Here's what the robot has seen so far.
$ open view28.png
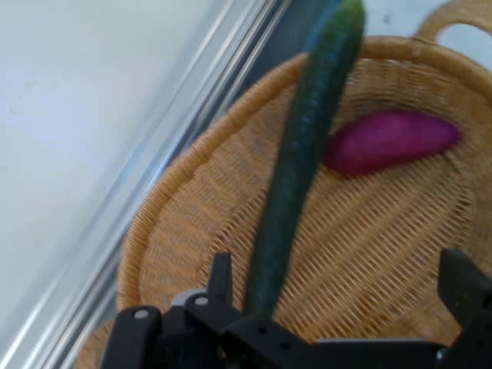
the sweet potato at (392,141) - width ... 49mm
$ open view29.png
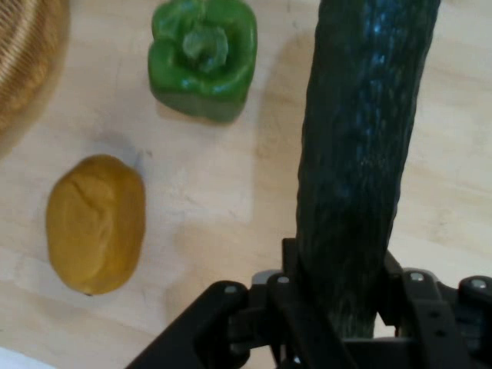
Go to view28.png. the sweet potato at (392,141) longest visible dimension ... 105mm
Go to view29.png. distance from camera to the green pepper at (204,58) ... 279mm
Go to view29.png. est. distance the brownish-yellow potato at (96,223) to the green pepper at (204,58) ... 121mm
